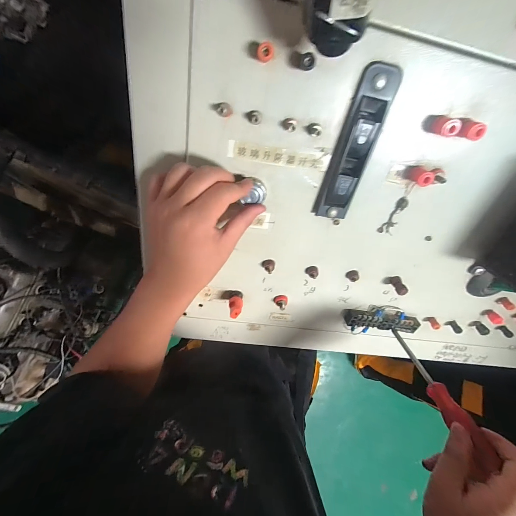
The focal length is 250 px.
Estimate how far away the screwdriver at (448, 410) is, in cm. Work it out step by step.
Opposite edges: (395, 329), (481, 482)
Real span across the view ≈ 21.9 cm
Span in the image = sqrt((481 - 395)^2 + (482 - 329)^2) = 176 px
Distance from the camera = focal length * real span / span in the image = 250 * 21.9 / 176 = 31.1 cm
